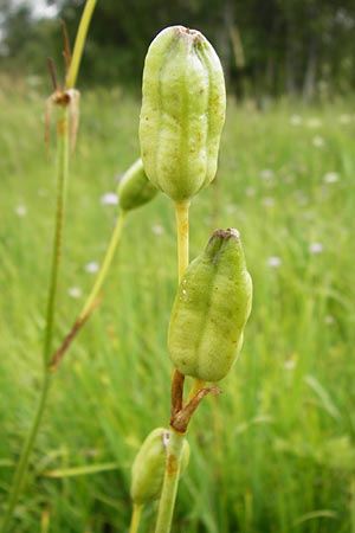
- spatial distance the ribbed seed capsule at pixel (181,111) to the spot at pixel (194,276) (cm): 4
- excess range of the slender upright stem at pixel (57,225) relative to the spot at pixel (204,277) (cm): 9
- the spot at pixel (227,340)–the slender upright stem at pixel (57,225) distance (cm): 10
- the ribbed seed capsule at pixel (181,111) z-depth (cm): 22
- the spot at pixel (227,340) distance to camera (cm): 22
